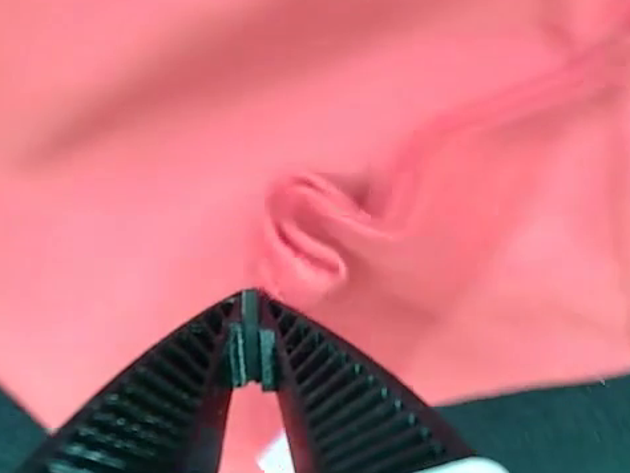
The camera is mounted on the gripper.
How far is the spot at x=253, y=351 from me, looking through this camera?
130 millimetres

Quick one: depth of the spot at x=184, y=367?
109 millimetres

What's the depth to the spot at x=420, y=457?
89 millimetres

